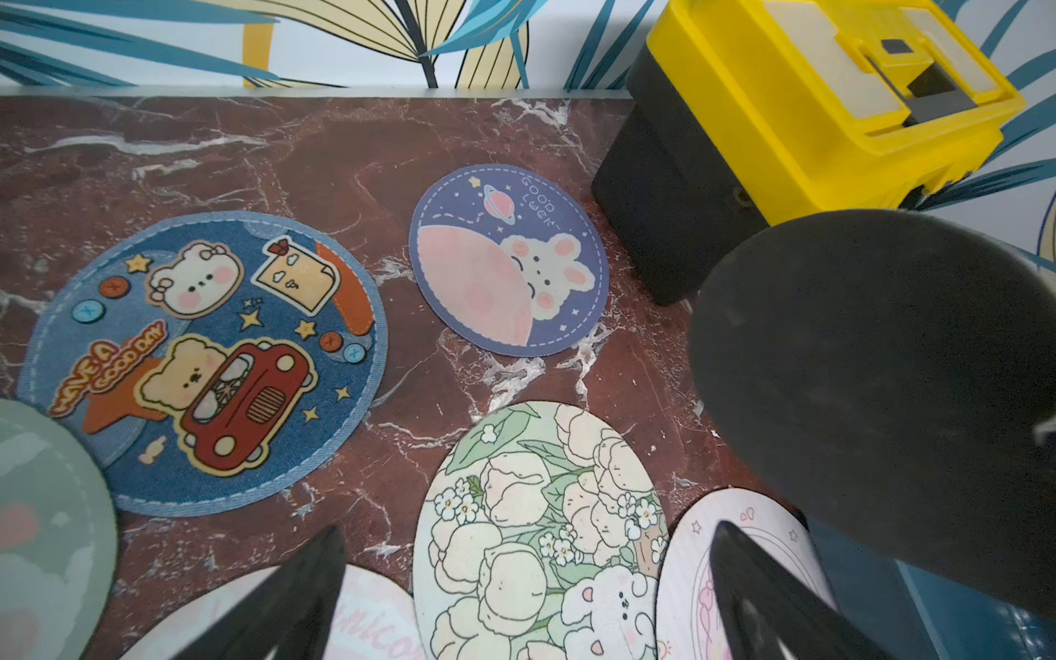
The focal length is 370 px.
how wide is the purple bunny coaster @ (x=509, y=259), more than 40 cm?
No.
How far is the tulip coaster @ (x=542, y=525) from where the picture was taken (centimetres)?
24.8 cm.
How distant is the blue bear-and-car coaster @ (x=207, y=360) from the tulip coaster @ (x=542, y=525) (centimetres)?
23.0 cm.
